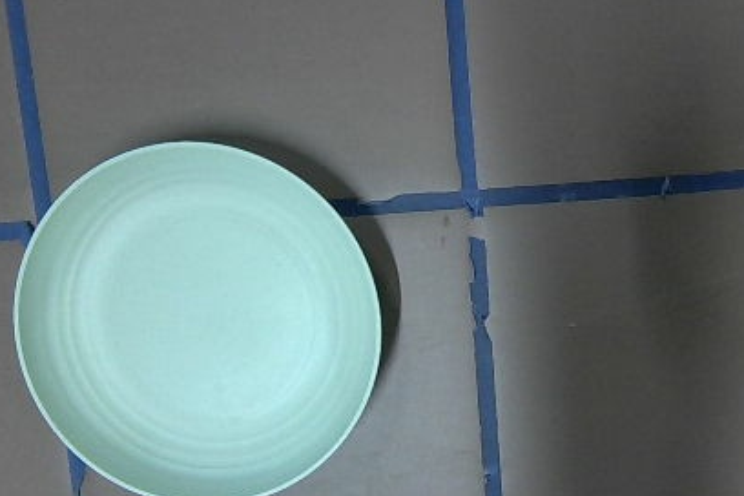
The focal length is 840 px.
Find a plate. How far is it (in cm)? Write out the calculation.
Position in the image: (197, 321)
Edge pixels: (13, 324), (380, 324)
Size in pixels = 380 - 13 = 367 px
Physical size ≈ 19.9 cm
Distance from the camera = focal length * physical size / size in pixels = 840 * 19.9 / 367 = 45.5 cm
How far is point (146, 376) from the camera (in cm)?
48.0
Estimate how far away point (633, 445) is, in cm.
47.9
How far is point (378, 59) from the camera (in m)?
0.46
